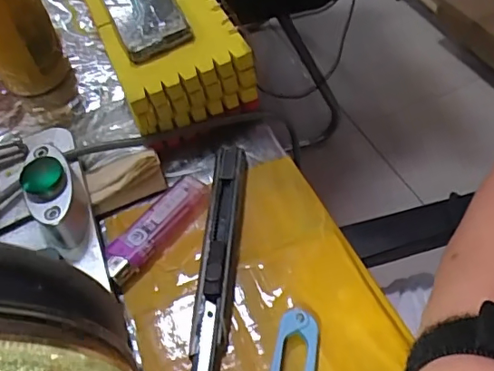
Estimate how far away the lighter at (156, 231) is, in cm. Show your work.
Opposite edges: (108, 273), (203, 184)
True size ≈ 7.6 cm
Size in pixels = √((203 - 108)² + (273 - 184)²) = 130 px
Focal length ≈ 520 px
Distance from the camera = focal length · true size / size in pixels = 520 · 7.6 / 130 = 30.4 cm
